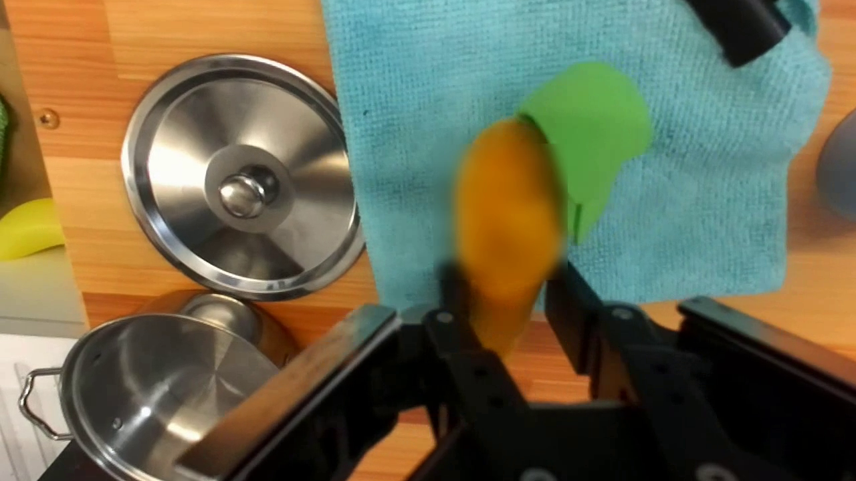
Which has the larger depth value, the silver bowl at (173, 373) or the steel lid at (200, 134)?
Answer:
silver bowl
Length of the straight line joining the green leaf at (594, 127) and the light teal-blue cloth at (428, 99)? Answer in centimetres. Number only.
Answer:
5.7
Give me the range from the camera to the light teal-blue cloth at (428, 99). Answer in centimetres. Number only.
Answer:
17.1
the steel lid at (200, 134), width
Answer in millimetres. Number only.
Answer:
90
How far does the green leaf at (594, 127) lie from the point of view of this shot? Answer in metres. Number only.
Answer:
0.153
